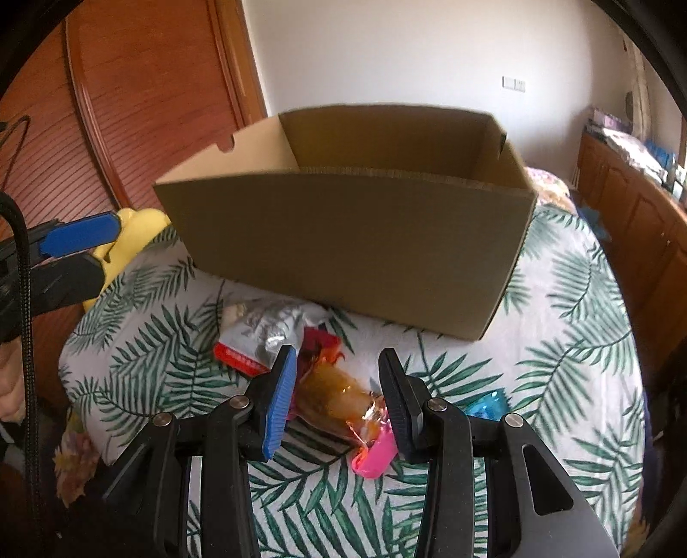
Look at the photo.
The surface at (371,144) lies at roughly 32 cm from the camera.
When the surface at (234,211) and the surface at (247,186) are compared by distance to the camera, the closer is the surface at (247,186).
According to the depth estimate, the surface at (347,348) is 19 cm from the camera.
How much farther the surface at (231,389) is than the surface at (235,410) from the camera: 11 cm.
